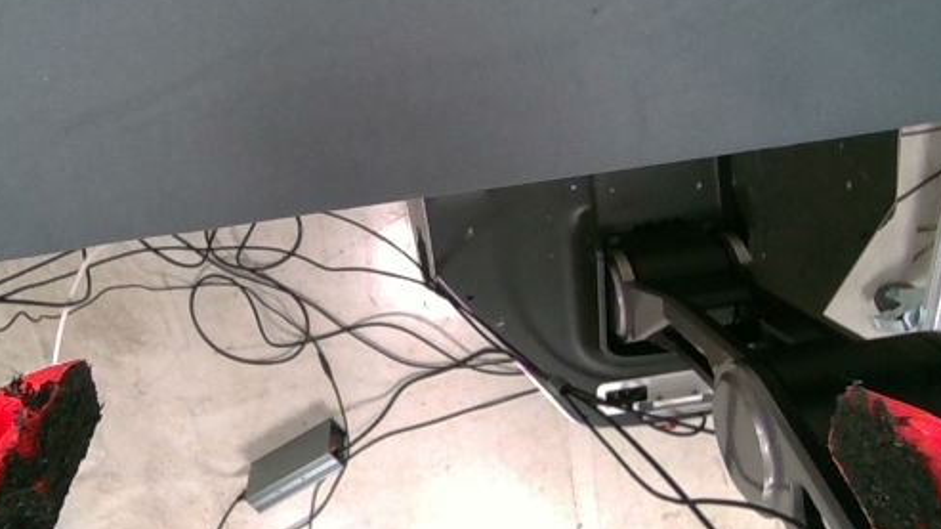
[request] In the real world, how long is the small grey box at (296,466)?
[A] 0.39m
[B] 0.22m
[reply] B
[request] How much jaw opening does the small grey box at (296,466) require?
[A] 0.19m
[B] 0.04m
[C] 0.02m
[D] 0.09m
[reply] D
[request] What's the distance from my viewpoint to the small grey box at (296,466)?
[A] 2.49m
[B] 0.76m
[C] 1.37m
[reply] C
